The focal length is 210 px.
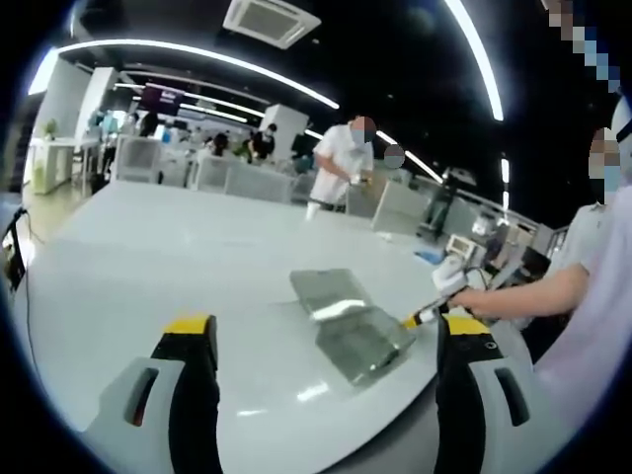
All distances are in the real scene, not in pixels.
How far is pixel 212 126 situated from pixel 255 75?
1.923m

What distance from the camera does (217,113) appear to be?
464.7 cm

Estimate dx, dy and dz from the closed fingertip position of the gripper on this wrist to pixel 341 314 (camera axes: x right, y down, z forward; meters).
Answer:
(0.035, 0.110, 0.252)

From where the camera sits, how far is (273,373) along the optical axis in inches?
9.52

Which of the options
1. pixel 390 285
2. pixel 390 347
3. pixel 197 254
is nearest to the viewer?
pixel 390 347

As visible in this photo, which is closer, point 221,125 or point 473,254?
point 473,254

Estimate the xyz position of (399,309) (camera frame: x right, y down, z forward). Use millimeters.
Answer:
(208, 219, 524)

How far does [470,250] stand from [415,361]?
3.888ft

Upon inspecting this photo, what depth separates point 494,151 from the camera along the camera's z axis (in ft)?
9.792

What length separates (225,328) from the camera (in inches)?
11.41

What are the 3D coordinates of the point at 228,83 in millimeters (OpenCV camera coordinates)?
(-2375, -3651, 3906)

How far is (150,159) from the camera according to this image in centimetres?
131.1

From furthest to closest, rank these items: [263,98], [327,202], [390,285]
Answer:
[263,98]
[327,202]
[390,285]

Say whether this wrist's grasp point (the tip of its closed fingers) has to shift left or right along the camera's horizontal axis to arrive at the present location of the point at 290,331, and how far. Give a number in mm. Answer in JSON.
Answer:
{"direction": "left", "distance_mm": 56}

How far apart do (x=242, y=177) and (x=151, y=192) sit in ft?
1.814

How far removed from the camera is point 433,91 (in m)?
2.466

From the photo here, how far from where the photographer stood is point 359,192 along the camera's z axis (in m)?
1.764

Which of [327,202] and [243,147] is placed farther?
[243,147]

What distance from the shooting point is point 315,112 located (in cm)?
507.0

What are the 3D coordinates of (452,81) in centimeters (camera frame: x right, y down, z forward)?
(183.4, -211.2, 200.2)

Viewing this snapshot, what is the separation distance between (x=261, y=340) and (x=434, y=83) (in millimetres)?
3555

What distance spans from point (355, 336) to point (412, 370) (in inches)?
5.45

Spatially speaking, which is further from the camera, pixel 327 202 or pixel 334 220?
pixel 327 202

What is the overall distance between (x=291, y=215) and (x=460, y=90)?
3.095 m

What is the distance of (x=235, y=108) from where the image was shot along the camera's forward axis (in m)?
4.877

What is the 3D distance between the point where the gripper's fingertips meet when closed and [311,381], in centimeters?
21.1

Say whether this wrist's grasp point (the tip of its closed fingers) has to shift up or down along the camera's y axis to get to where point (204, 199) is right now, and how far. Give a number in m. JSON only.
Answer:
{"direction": "up", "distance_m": 0.196}
